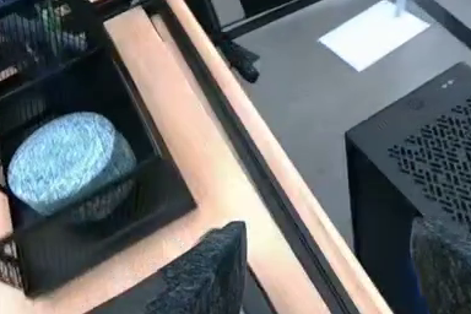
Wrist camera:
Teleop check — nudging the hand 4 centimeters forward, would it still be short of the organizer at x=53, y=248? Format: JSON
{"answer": true}
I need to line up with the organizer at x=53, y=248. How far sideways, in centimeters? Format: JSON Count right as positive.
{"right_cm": -14.7}
